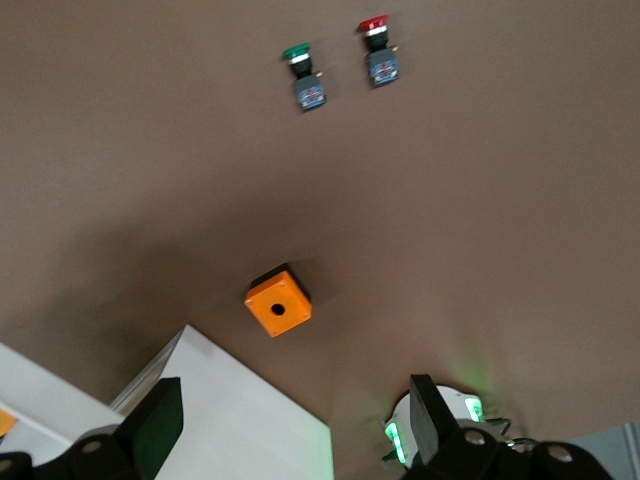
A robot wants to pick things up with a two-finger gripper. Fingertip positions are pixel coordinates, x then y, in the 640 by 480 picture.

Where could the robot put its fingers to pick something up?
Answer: [[286, 83], [327, 68]]

